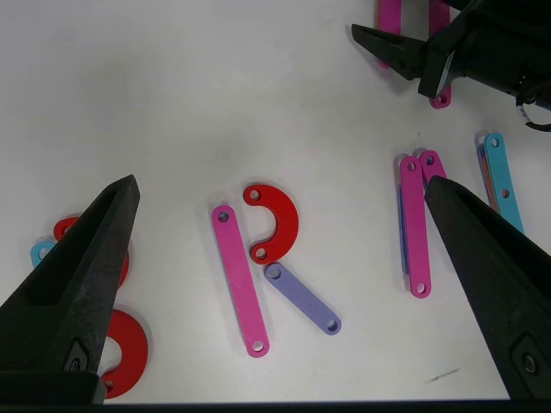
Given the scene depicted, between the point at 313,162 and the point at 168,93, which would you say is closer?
the point at 168,93

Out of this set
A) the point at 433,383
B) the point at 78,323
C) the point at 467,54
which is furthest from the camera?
the point at 433,383

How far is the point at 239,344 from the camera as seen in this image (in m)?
0.318

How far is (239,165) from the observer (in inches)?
12.51

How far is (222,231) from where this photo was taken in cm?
30.3

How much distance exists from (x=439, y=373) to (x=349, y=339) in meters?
0.100

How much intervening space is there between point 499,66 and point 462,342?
0.252m

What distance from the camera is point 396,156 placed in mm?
351

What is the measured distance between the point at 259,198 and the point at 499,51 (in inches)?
8.28

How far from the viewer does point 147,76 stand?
0.989 ft

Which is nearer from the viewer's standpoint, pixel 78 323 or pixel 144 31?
pixel 78 323

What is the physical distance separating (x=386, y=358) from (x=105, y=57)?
36.3 cm

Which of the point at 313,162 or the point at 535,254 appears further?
the point at 313,162

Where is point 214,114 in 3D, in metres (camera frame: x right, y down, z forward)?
(-0.053, -0.079, 0.313)

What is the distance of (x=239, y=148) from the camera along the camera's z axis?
0.318 metres

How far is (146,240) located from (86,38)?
0.564 ft

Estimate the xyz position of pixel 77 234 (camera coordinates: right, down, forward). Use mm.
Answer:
(-52, 7, 94)

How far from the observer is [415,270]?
0.345 m

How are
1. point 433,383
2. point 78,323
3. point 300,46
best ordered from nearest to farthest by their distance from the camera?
point 78,323 → point 300,46 → point 433,383

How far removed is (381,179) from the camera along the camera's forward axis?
1.140 feet

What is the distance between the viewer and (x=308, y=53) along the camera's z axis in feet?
1.091

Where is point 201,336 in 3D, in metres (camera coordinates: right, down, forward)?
(-0.063, 0.110, 0.311)

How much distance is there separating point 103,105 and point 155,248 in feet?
0.407
